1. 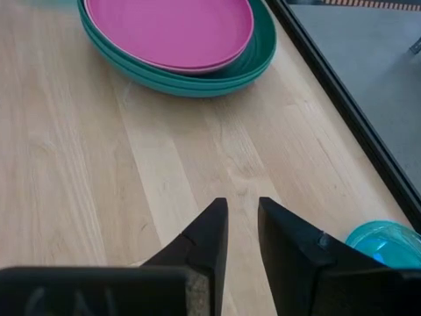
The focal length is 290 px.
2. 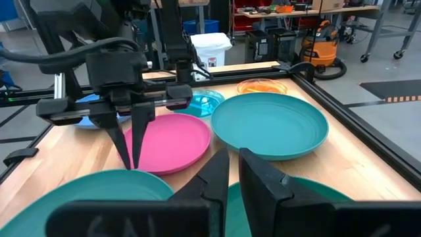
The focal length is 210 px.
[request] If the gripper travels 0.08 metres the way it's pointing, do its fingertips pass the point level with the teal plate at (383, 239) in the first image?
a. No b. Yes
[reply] a
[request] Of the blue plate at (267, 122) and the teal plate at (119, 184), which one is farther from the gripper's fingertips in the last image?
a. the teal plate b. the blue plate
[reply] b
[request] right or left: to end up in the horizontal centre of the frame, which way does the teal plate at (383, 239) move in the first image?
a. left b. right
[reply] a
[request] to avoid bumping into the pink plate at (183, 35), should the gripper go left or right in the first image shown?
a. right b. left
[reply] a
